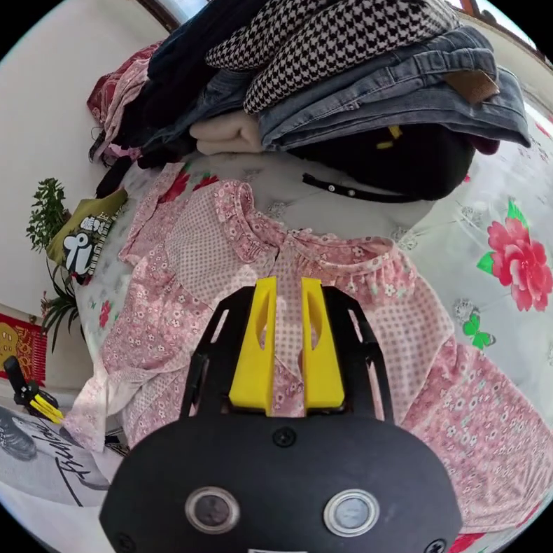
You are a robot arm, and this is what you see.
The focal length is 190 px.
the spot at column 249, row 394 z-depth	5.9 centimetres
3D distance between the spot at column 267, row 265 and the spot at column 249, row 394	18.8 centimetres
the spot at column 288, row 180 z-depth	30.6 centimetres
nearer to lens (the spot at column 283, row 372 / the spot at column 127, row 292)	the spot at column 283, row 372
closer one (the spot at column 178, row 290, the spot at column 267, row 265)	the spot at column 267, row 265
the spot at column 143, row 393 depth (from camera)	26.2 centimetres
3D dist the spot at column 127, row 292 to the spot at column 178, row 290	18.8 centimetres
